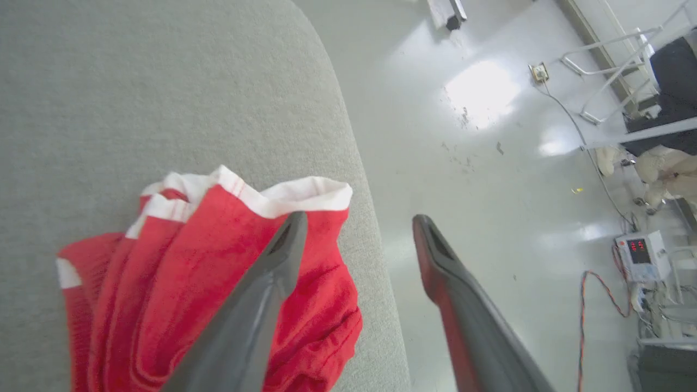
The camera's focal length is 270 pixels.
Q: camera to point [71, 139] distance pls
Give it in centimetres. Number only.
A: 14.9
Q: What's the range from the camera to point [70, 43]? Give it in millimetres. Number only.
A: 162
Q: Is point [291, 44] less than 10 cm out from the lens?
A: nope
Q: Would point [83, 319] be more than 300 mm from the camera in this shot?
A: nope
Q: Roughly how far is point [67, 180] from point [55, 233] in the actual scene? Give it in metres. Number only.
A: 0.030
